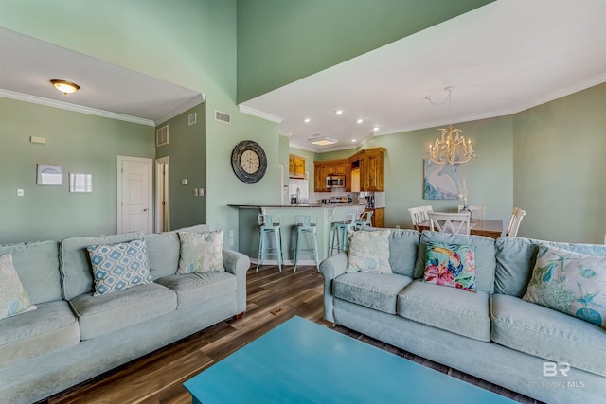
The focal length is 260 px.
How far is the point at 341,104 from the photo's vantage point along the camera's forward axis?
185 inches

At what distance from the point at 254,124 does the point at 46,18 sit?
299cm

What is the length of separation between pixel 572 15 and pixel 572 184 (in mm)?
2740

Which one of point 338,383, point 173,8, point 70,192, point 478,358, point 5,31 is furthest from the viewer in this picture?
point 70,192

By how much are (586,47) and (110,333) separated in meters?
5.47

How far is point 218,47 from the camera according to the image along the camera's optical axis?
14.9 ft

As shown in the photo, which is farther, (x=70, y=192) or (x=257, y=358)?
(x=70, y=192)

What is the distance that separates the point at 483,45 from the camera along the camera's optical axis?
2.86 metres

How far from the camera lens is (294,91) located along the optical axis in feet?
13.5

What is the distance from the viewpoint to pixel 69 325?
1578mm

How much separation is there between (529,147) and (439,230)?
2.83 meters

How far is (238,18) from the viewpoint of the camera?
4.76 m

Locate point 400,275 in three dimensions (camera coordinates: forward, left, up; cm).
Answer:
(239, -91, -69)

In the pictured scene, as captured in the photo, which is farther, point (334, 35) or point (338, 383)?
point (334, 35)

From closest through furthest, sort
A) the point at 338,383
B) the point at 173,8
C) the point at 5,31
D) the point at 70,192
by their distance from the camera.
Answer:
the point at 338,383 < the point at 5,31 < the point at 173,8 < the point at 70,192

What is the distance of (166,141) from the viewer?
555cm

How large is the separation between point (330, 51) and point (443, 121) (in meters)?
3.65

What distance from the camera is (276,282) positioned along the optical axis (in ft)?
11.8

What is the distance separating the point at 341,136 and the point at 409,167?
2070 millimetres

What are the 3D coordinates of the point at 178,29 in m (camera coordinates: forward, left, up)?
(4.02, 1.96, 2.71)

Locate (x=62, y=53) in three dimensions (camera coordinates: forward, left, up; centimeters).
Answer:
(313, 296, 182)

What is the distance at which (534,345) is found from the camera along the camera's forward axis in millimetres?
1472

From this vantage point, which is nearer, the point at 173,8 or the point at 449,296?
the point at 449,296
